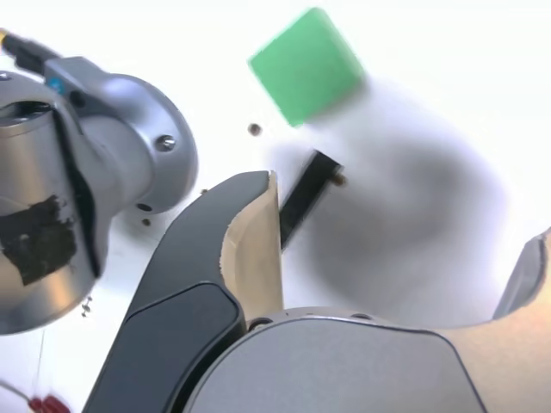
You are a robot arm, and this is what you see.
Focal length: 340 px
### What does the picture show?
A gripper with grey and tan fingers is over a white surface holding a green block, a narrow black piece and a grey mechanical part.

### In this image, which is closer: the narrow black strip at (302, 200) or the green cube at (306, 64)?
the green cube

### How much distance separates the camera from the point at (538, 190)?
190 millimeters

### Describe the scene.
A green block rests on a bright white surface, with a narrow black piece near the gripper's finger. A grey, rounded mechanical part with a dark patch is at the left, and something red is in the bottom left corner. The gripper's dark grey and tan fingers fill much of the lower part of the view, and a soft shadow falls on the surface.

